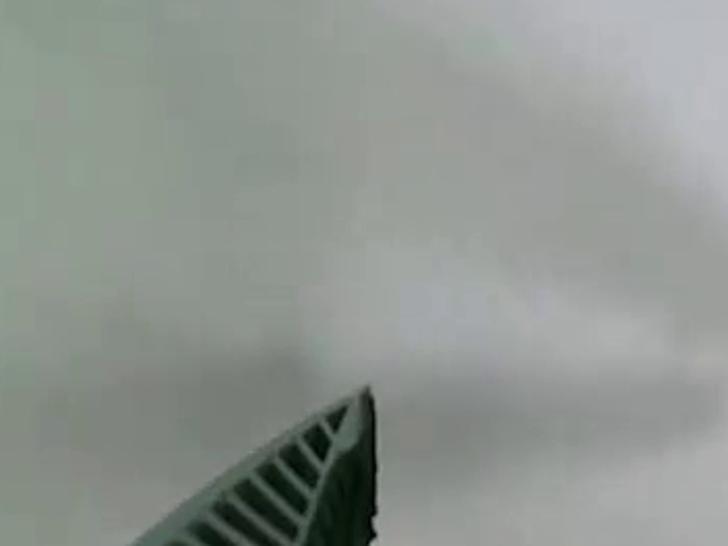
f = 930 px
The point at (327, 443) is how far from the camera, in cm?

11.2 centimeters from the camera.

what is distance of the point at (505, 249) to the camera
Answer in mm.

123 millimeters or so.

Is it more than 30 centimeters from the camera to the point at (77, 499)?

No

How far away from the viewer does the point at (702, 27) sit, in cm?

Roughly 10.9 centimeters from the viewpoint.

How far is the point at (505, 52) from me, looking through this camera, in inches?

4.4 inches from the camera.

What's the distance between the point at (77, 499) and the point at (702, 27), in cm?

Estimated: 11.0 centimeters.

